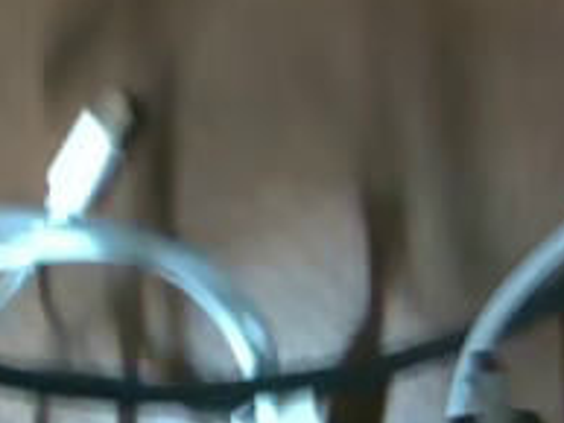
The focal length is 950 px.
Query: Estimate depth: the point at <325, 135>.
Result: It's about 17.5 centimetres away.
Query: What's nearer the camera in this picture, the point at <448, 272> or the point at <45, 86>?
Result: I'd say the point at <448, 272>.
Query: How do the point at <118, 161> and the point at <550, 13> compare, which is closer to the camera?
Result: That's the point at <550, 13>.
Query: How far into the scene is the point at <302, 150>, counting from the camera?
Result: Around 17.7 centimetres.
Query: Depth of the point at <542, 360> from the viewer?
Result: About 15.8 centimetres.
